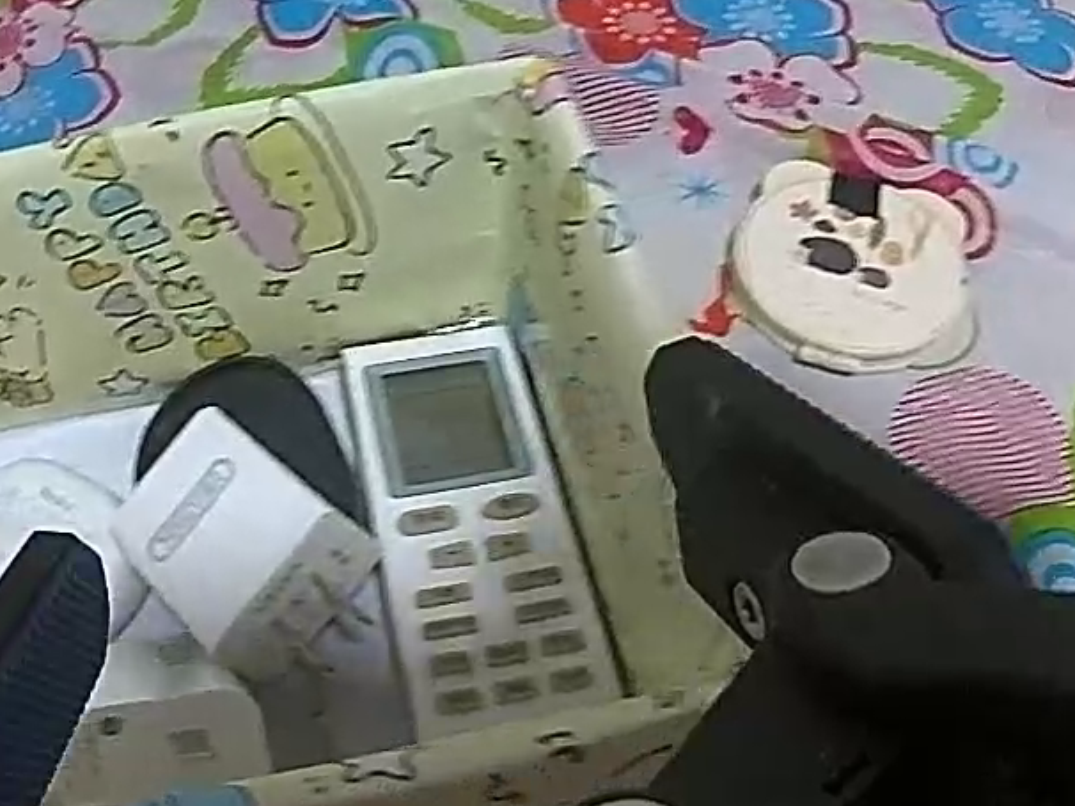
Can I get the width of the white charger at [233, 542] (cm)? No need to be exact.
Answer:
Approximately 5 cm
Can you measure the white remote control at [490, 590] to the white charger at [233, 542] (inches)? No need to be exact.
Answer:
Approximately 2 in
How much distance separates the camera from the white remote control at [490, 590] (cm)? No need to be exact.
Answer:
Approximately 23 cm
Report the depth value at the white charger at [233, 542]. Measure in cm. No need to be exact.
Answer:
Approximately 21 cm
